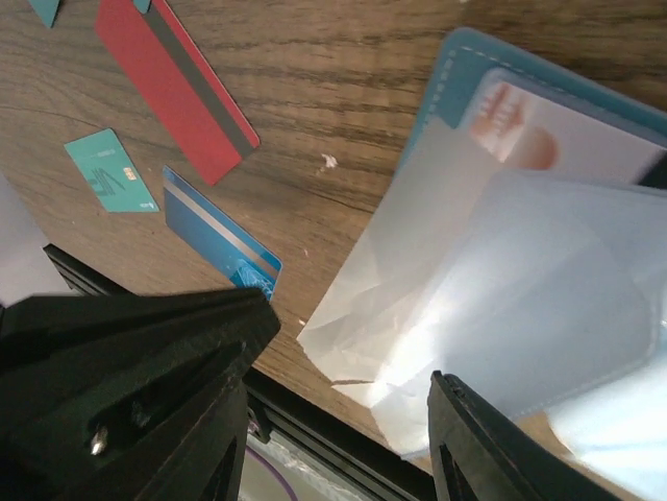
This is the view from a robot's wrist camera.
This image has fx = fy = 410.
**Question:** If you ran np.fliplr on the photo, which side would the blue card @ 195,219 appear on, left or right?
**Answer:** right

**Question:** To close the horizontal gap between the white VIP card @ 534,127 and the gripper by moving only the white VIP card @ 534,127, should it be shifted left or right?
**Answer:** left

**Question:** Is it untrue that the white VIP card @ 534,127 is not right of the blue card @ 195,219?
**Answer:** yes

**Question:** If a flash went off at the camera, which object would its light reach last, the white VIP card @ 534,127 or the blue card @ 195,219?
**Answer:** the blue card

